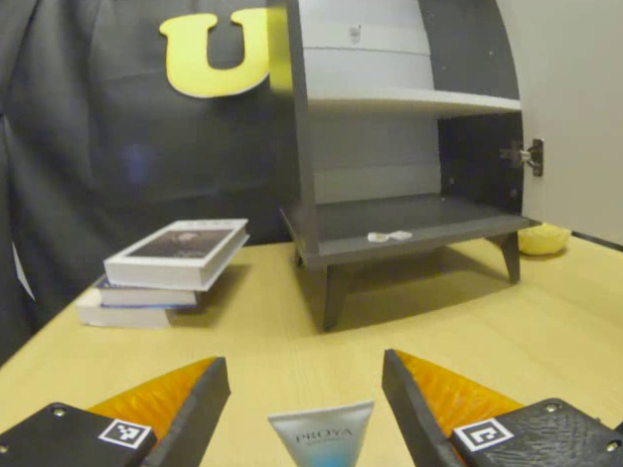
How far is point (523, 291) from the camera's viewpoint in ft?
1.457

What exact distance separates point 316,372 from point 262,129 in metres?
0.639

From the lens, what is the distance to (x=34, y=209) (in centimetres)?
65.2

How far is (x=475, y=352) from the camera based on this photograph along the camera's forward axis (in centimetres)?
33.1

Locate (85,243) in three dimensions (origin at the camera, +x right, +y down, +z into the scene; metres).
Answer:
(-0.625, 0.046, 0.726)

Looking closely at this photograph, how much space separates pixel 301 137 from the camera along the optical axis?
0.324 meters

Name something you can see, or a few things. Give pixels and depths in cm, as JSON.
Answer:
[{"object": "yellow ball", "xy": [545, 239], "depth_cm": 52.5}, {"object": "wooden table", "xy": [546, 327], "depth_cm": 33.8}, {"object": "small white scrap", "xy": [385, 236], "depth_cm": 38.9}, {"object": "white-and-blue tube", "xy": [323, 452], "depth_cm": 12.7}, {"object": "dark cabinet", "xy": [368, 98], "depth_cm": 33.8}]

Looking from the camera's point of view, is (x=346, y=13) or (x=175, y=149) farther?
(x=175, y=149)

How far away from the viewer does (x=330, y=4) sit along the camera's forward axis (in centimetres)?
48.1

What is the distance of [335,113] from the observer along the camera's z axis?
47.2 cm

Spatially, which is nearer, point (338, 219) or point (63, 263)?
point (338, 219)

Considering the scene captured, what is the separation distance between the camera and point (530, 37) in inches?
10.78

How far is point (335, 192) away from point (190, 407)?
56.2cm

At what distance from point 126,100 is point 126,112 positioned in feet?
0.123

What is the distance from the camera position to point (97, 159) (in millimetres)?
680

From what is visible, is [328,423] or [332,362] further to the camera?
[332,362]

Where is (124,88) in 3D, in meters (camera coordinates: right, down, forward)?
(-0.488, -0.418, 0.644)

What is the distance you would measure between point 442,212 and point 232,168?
515mm
